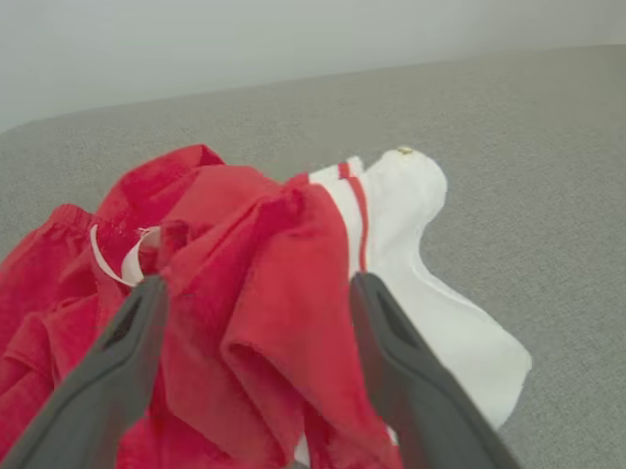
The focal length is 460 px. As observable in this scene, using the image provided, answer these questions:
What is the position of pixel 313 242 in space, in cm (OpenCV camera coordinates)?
(0.0, 0.3, 15.4)

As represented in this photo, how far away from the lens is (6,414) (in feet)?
0.544

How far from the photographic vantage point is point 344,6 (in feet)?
2.555

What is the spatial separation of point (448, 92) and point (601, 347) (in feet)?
1.057

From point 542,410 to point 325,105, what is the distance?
13.61 inches

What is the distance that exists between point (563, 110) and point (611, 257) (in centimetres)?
22.7

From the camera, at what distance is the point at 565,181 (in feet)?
1.506

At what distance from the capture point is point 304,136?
0.455 m

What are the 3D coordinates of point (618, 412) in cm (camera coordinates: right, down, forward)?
(18.7, 11.0, 29.7)

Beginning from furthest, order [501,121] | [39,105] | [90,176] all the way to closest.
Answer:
[39,105] → [501,121] → [90,176]

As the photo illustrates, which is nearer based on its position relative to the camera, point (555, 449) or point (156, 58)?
point (555, 449)

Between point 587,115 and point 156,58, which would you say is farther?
point 156,58

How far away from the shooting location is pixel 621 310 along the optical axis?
14.09 inches

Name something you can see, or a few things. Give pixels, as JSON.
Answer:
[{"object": "clothing", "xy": [242, 338]}]

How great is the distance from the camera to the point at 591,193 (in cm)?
45.4

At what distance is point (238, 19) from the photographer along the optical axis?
72.0cm

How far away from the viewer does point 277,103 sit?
1.643ft

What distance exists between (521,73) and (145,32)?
49.3 cm
